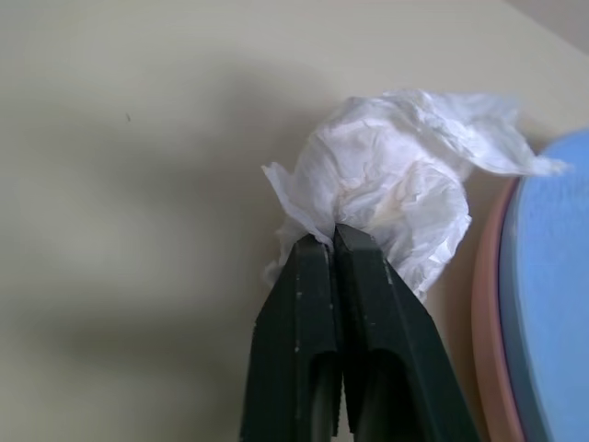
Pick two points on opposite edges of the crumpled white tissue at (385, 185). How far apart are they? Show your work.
True span: about 5.2 cm
Endpoints: (330, 117), (447, 262)
Span in the image = sqrt((447 - 330)^2 + (262 - 117)^2) = 186 px
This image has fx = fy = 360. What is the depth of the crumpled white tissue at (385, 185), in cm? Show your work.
Depth = focal length * true span / span in the image = 360 * 5.2 / 186 = 10.1 cm
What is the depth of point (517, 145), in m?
0.113
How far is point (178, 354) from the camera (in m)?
0.086
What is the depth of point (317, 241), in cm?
9.0
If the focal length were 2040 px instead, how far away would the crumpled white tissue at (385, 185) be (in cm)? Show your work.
Depth = focal length * true span / span in the image = 2040 * 5.2 / 186 = 57.0 cm
